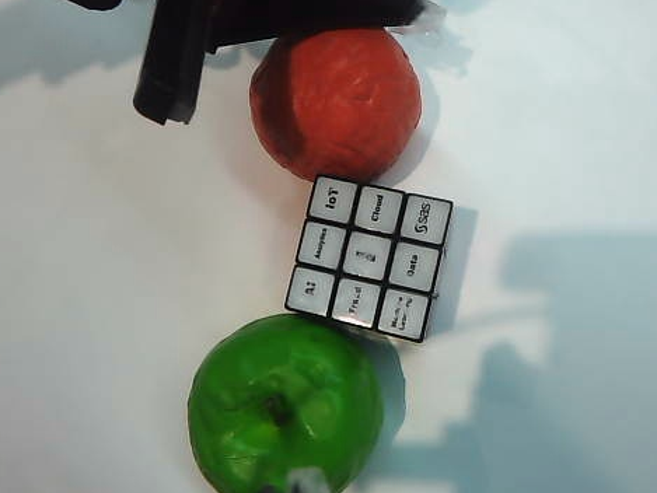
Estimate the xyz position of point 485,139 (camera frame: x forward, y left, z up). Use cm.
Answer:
(30.3, -7.5, 5.1)

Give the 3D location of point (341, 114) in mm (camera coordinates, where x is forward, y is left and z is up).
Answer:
(246, -5, 51)

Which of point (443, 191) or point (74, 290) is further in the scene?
point (74, 290)

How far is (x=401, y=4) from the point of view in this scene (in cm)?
24.2

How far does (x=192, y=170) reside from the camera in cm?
32.8

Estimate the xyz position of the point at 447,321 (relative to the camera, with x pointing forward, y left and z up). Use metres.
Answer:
(0.298, -0.056, -0.035)

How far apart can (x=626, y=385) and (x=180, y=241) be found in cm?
22.2

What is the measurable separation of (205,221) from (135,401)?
3.79 inches

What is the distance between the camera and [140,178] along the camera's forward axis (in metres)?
0.333

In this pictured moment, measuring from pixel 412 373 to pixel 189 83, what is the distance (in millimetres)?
172

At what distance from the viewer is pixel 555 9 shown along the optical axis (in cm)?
30.2

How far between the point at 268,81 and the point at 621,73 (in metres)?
0.164

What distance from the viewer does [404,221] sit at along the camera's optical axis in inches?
9.77

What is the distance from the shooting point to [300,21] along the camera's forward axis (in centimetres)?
24.0

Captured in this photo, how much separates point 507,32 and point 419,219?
120 millimetres

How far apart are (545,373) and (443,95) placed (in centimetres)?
13.9

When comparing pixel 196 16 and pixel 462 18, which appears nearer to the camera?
pixel 196 16

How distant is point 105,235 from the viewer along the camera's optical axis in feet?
1.093

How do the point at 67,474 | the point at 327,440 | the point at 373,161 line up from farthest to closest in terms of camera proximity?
the point at 67,474 > the point at 373,161 > the point at 327,440

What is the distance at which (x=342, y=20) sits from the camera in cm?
24.3

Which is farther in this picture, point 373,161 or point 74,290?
point 74,290

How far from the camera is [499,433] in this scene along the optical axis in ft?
0.947

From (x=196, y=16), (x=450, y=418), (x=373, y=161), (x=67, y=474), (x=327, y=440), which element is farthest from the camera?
(x=67, y=474)
